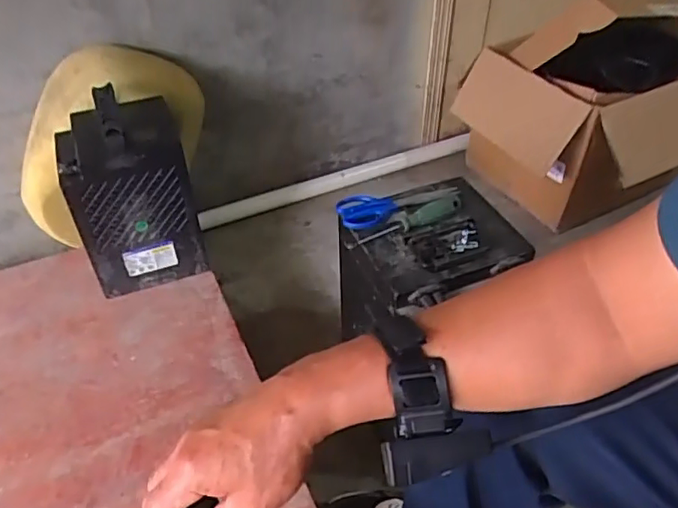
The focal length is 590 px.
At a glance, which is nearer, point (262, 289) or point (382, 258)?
point (382, 258)

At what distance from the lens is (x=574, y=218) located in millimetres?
1229

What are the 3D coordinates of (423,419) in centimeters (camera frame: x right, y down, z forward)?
(5.5, 10.8, 38.5)

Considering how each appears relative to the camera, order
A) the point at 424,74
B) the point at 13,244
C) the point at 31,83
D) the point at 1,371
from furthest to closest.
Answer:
the point at 424,74, the point at 13,244, the point at 31,83, the point at 1,371

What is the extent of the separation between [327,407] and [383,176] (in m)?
1.055

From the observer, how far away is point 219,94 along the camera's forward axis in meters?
1.126

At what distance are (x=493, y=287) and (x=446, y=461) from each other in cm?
11.8

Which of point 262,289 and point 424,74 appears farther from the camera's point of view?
point 424,74

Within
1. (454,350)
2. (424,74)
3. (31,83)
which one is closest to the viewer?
(454,350)

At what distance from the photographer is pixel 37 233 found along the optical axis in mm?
1102

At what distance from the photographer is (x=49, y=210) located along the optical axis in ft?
3.293

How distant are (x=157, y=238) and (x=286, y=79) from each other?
433mm

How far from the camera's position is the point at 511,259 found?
695 mm

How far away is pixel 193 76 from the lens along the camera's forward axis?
1065 millimetres

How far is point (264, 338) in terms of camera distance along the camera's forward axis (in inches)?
39.71

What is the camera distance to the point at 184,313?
94.0cm

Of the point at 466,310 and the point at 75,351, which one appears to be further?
the point at 75,351

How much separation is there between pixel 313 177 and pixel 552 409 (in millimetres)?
984

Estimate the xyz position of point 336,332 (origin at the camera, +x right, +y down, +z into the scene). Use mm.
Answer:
(-5, 139, 1046)

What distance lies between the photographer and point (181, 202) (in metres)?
0.903

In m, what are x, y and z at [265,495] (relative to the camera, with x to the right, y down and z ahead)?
(-0.046, 0.150, 0.367)

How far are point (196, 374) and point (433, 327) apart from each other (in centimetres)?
56.2

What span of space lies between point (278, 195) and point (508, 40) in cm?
61.2
